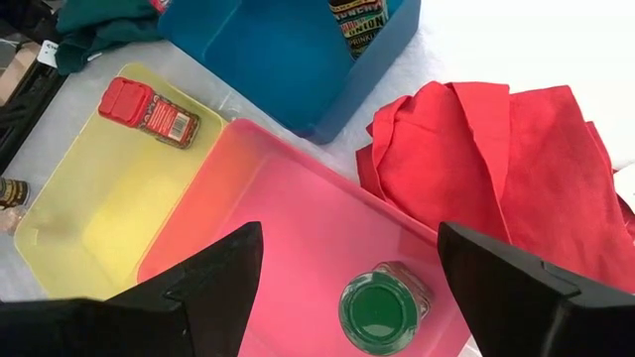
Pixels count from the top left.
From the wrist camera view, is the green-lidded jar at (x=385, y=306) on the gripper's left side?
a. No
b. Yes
a.
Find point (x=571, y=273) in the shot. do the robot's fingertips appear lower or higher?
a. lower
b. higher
b.
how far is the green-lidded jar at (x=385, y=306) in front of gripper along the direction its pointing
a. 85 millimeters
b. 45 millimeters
b.
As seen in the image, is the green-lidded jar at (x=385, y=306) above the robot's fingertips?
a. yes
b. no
b.
